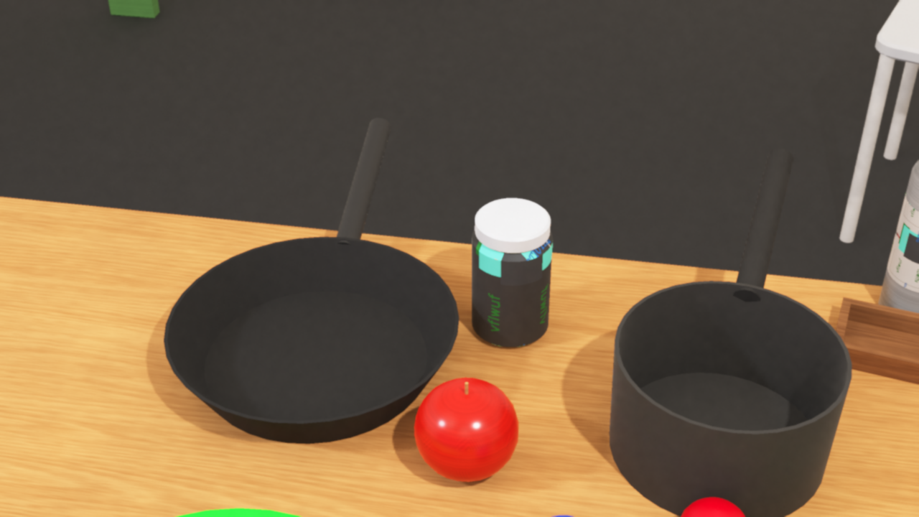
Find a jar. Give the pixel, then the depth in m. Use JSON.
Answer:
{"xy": [511, 272], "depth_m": 0.980}

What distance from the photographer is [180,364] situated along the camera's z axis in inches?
38.13

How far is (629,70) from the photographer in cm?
318.5

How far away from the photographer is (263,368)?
39.69 inches

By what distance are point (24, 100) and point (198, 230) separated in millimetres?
2105

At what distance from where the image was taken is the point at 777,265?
2489 millimetres

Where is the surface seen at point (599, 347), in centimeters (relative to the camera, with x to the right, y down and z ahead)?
(11.9, 7.6, 103.4)

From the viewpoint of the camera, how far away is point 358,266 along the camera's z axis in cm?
108.6

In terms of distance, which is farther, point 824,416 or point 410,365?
point 410,365

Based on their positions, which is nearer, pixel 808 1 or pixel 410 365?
pixel 410 365

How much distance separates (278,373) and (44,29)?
2.703 m

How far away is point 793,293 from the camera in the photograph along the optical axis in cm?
109.3

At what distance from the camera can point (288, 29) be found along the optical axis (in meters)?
3.388

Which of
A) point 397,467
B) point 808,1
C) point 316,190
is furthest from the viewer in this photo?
point 808,1

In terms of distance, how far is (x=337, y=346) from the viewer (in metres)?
1.031

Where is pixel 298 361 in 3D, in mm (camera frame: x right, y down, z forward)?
(-135, 86, 1015)

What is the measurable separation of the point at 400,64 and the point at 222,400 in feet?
7.621

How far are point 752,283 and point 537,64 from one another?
2.322 metres
